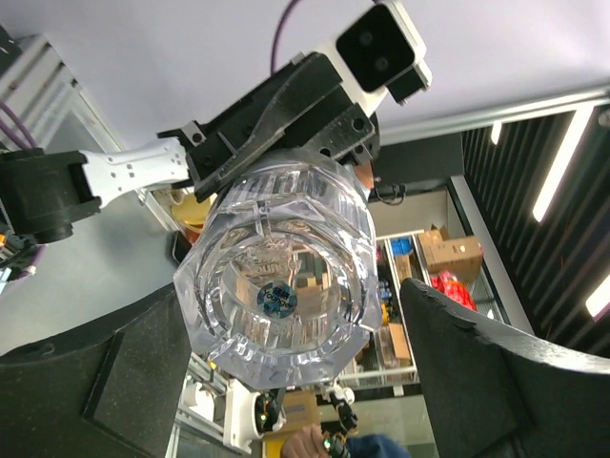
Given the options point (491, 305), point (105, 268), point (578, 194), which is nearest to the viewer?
point (105, 268)

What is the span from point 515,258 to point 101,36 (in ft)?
12.751

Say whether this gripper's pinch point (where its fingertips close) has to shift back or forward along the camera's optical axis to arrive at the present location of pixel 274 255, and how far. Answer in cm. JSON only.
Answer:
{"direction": "back", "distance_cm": 3.6}

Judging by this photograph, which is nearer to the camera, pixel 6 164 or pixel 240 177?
pixel 240 177

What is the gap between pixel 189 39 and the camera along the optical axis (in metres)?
0.575

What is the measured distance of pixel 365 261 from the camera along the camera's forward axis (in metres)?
0.113

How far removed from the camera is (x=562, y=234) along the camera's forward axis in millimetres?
2896

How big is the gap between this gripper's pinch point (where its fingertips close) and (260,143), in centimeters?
7.0

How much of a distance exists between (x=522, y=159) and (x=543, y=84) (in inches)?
120.47

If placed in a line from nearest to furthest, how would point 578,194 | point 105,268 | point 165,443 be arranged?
point 165,443 → point 105,268 → point 578,194

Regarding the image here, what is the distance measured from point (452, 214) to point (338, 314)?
4.369 meters

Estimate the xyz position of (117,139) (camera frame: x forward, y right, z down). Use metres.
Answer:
(0.696, -0.356, -0.175)

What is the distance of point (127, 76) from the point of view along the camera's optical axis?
61.3 cm

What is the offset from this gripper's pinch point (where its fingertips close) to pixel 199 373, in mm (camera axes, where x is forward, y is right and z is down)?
(663, -233, 290)

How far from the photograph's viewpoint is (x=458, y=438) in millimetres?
91

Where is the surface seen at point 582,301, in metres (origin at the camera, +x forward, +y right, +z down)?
(2.737, 2.060, 0.510)

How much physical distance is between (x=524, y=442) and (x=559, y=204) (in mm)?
3449

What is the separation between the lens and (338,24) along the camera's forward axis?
0.584 meters

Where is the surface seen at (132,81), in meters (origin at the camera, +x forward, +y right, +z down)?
(0.621, -0.292, -0.254)

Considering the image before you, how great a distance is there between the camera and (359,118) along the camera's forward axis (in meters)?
0.224

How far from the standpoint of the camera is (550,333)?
3.162 meters

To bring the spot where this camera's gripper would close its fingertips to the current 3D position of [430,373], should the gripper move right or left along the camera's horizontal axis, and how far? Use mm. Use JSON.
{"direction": "right", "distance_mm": 39}

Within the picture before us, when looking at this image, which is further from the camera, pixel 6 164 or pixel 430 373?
pixel 6 164

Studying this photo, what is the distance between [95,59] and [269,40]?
10.96 inches

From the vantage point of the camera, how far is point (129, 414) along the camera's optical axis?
8.3 cm

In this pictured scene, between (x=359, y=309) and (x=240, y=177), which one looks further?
(x=240, y=177)

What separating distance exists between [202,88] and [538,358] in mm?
673
